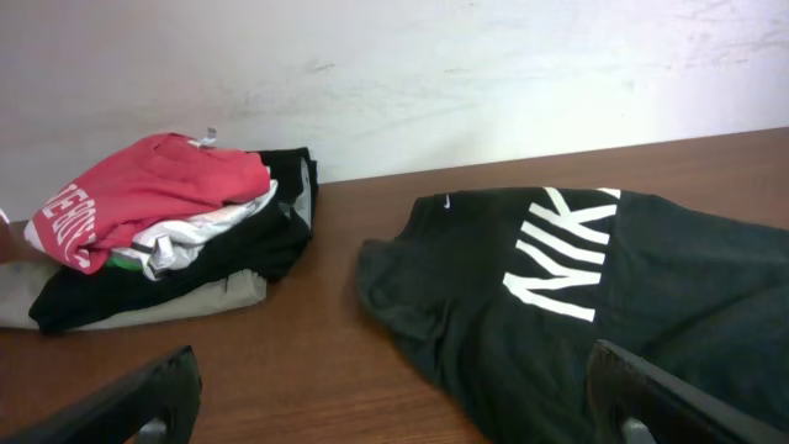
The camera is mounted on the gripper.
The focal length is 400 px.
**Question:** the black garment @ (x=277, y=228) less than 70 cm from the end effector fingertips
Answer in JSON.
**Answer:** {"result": true}

